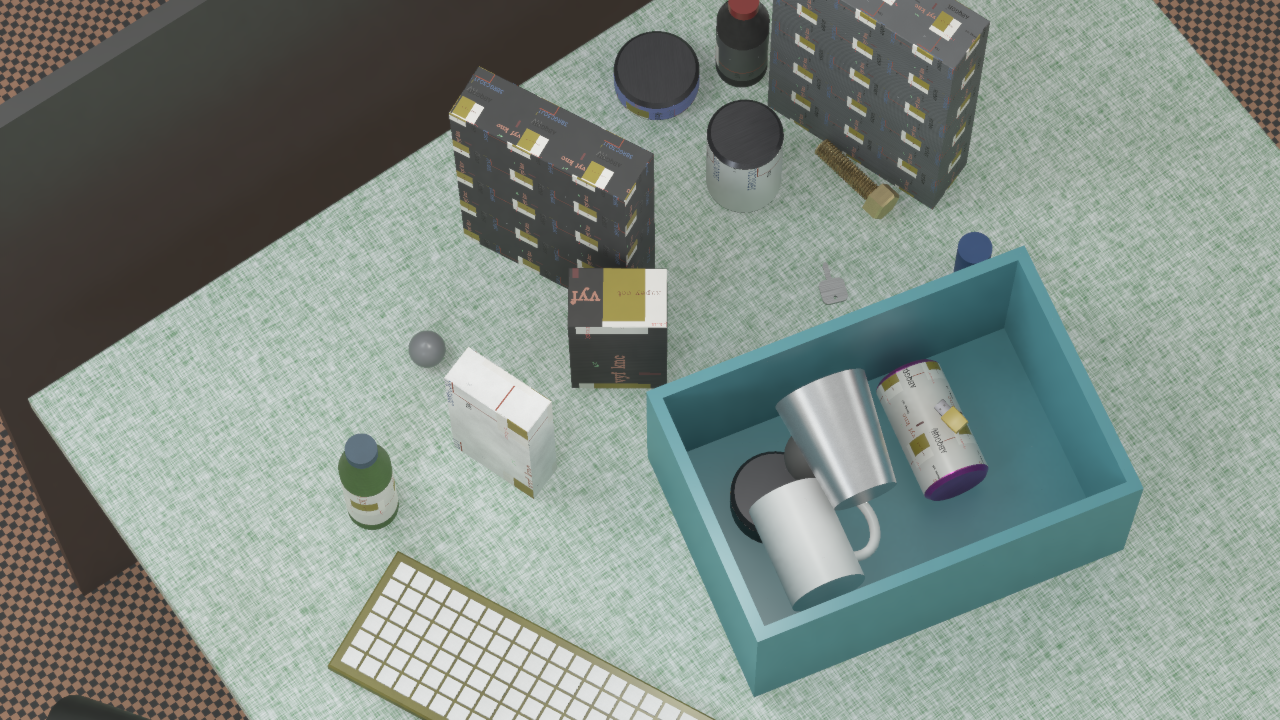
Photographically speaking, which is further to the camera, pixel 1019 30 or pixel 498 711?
pixel 1019 30

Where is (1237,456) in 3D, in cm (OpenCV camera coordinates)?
(57.0, 9.2, 371.7)

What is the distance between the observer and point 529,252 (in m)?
3.753

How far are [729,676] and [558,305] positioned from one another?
0.410m

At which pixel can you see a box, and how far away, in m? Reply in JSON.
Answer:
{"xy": [501, 422], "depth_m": 3.564}

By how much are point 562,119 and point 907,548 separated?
531mm

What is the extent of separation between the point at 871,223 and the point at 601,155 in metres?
0.387

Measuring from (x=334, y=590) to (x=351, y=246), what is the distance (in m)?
0.354

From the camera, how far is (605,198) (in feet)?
11.584

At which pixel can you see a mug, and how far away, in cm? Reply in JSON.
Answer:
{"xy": [810, 543], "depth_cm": 357.2}

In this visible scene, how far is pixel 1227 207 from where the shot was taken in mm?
3814

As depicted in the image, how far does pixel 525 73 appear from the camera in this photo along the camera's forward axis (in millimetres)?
4134

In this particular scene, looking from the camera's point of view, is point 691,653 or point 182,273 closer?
point 691,653

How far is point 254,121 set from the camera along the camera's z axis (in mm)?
3823

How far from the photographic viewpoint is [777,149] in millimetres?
3722

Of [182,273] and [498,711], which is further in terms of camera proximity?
[182,273]

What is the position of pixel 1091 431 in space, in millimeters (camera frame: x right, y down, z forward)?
(416, 66, 3585)

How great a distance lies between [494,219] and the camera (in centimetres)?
372.4

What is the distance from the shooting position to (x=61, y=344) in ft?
13.009
